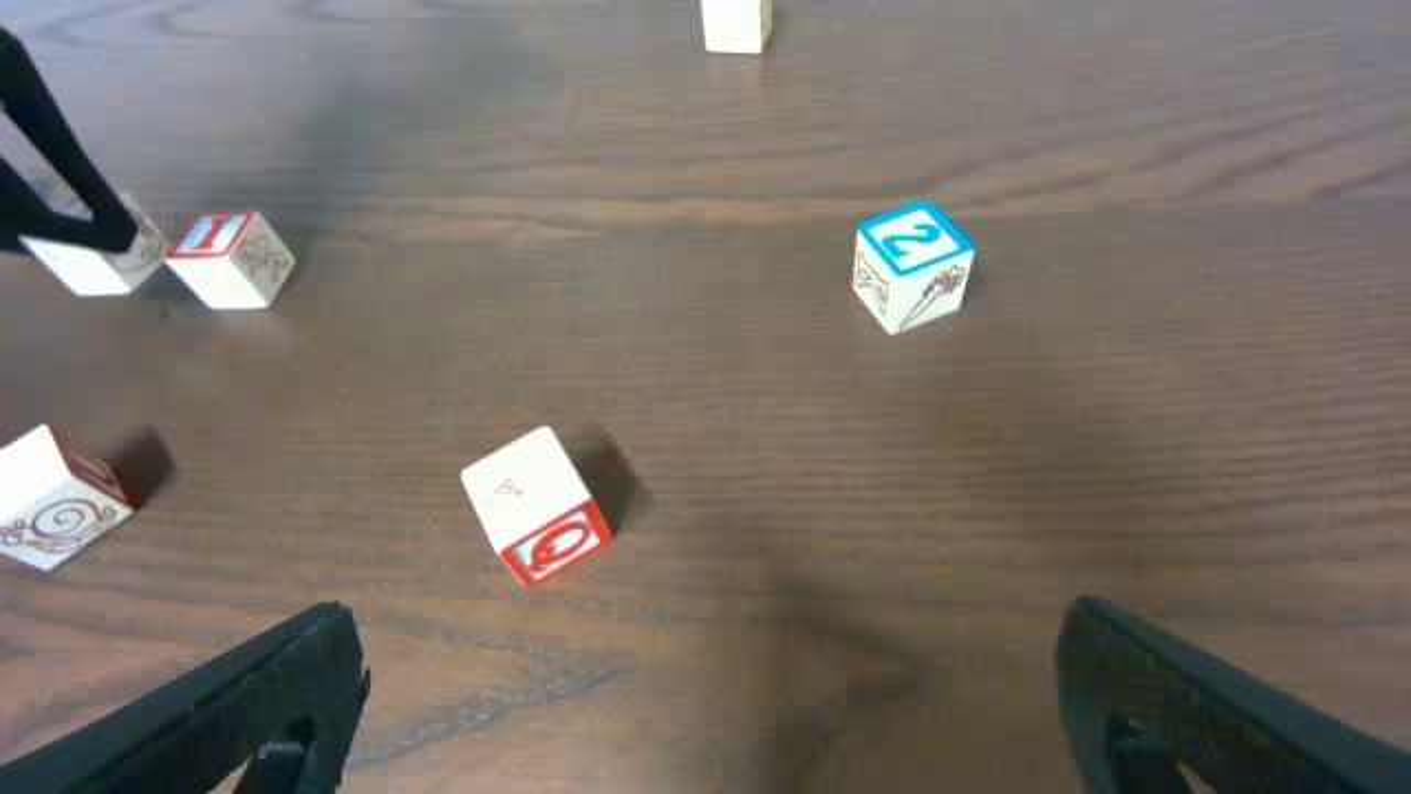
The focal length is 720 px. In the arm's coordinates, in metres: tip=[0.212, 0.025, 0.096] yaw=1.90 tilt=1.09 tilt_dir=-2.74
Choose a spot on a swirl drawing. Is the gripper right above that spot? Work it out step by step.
Swirl drawing: at (71, 521)
Going straight down, the gripper lands at: (754, 790)
Gap right in the image ≈ -0.221 m
Gap up in the image ≈ 0.078 m
Image right, in the arm's axes = (cos(yaw), sin(yaw)) = (cos(1.90), sin(1.90)) = (-0.323, 0.946)
Image up, in the arm's axes = (-sin(yaw), cos(yaw)) = (-0.946, -0.323)
Move = gap right × image right + gap up × image up = -0.221 × (-0.323, 0.946) + 0.078 × (-0.946, -0.323) = (-0.002, -0.234) m
New position = tip + move = (0.212, 0.025) + (-0.002, -0.234) = (0.210, -0.209) m
Distance to move = √((-0.002)² + (-0.234)²) = 0.234 m
Lined up (within 0.02 m)? 0.234 ≥ 0.02, so no
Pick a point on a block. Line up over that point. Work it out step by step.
Block: at (532, 499)
Going straight down, the gripper lands at: (754, 790)
Gap right in the image ≈ -0.059 m
Gap up in the image ≈ 0.071 m
Image right, in the arm's axes = (cos(yaw), sin(yaw)) = (cos(1.90), sin(1.90)) = (-0.323, 0.946)
Image up, in the arm's axes = (-sin(yaw), cos(yaw)) = (-0.946, -0.323)
Move = gap right × image right + gap up × image up = -0.059 × (-0.323, 0.946) + 0.071 × (-0.946, -0.323) = (-0.048, -0.079) m
New position = tip + move = (0.212, 0.025) + (-0.048, -0.079) = (0.164, -0.054) m
Distance to move = √((-0.048)² + (-0.079)²) = 0.092 m
Lined up before moving (within 0.02 m)? 0.092 ≥ 0.02, so no
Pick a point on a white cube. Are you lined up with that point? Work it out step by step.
White cube: at (913, 256)
Going straight down, the gripper lands at: (754, 790)
Gap right in the image ≈ 0.061 m
Gap up in the image ≈ 0.151 m
Image right, in the arm's axes = (cos(yaw), sin(yaw)) = (cos(1.90), sin(1.90)) = (-0.323, 0.946)
Image up, in the arm's axes = (-sin(yaw), cos(yaw)) = (-0.946, -0.323)
Move = gap right × image right + gap up × image up = 0.061 × (-0.323, 0.946) + 0.151 × (-0.946, -0.323) = (-0.163, 0.009) m
New position = tip + move = (0.212, 0.025) + (-0.163, 0.009) = (0.049, 0.034) m
Distance to move = √((-0.163)² + 0.009²) = 0.163 m
Lined up (within 0.02 m)? 0.163 ≥ 0.02, so no
